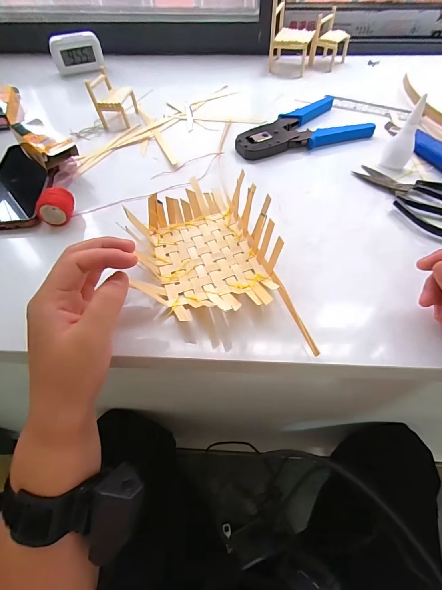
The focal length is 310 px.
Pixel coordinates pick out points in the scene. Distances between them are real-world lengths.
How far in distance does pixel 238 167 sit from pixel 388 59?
42.1cm

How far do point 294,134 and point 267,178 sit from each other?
0.090 m

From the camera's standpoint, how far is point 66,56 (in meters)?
0.556

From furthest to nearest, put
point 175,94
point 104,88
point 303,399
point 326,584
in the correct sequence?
point 303,399 → point 175,94 → point 104,88 → point 326,584

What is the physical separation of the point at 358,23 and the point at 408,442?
802mm

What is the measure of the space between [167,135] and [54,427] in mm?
407

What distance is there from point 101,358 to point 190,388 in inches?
22.54

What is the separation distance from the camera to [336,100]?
49.8 cm

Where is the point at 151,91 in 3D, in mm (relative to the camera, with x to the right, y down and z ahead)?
(-119, -351, 539)

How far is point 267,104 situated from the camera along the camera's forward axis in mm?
492

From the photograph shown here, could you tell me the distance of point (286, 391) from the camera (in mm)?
774

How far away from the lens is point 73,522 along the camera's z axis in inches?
9.30

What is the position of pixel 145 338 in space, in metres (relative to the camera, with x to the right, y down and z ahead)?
(-0.069, 0.039, 0.285)

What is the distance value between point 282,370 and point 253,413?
13.0 cm

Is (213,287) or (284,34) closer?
(213,287)

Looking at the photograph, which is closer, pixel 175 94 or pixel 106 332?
pixel 106 332

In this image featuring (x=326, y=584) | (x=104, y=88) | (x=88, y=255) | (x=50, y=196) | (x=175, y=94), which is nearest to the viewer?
(x=88, y=255)

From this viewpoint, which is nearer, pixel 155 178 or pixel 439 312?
pixel 439 312

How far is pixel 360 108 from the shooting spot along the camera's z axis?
489 millimetres

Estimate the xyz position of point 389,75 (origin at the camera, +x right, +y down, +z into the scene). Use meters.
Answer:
(0.288, -0.374, 0.533)

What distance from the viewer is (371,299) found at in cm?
29.7

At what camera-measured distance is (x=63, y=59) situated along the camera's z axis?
0.557 metres

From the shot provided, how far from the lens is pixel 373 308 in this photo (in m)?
0.289
